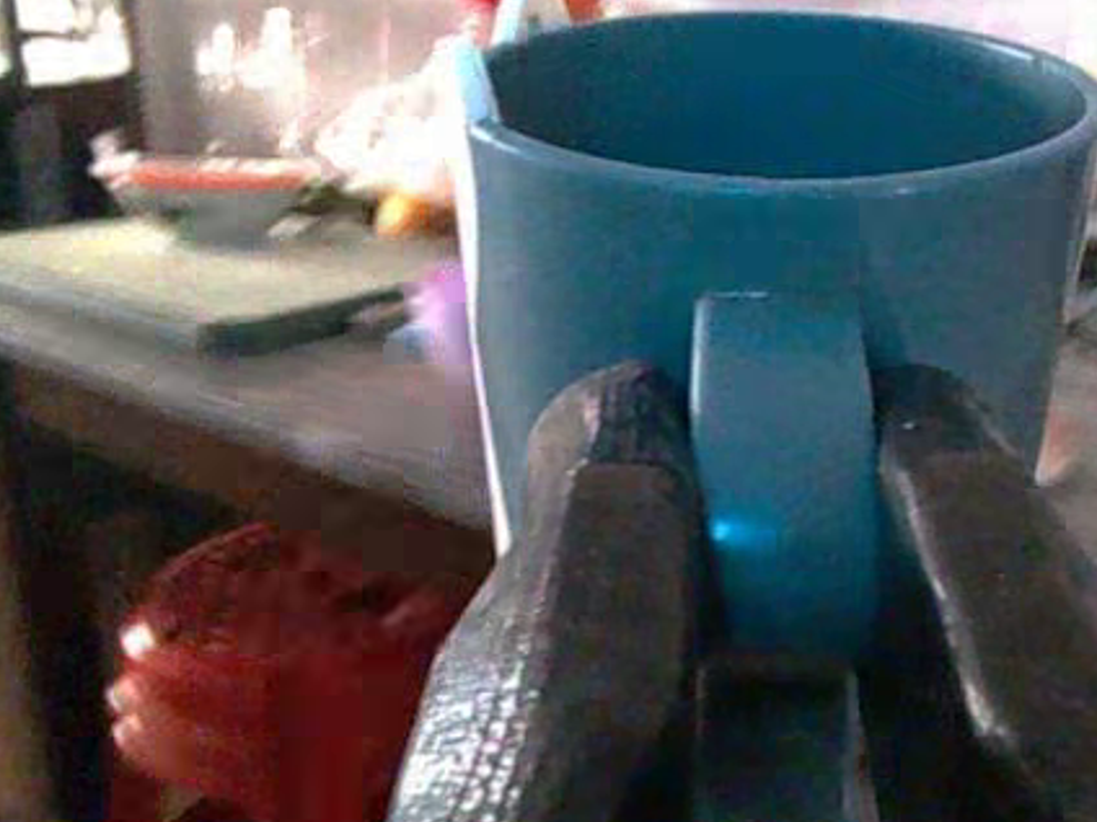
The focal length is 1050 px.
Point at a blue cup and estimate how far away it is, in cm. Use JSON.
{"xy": [772, 208], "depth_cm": 9.0}
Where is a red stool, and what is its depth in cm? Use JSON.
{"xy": [265, 694], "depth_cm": 71.8}
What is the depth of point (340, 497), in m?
0.511
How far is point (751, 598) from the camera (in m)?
0.073
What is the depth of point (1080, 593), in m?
0.063
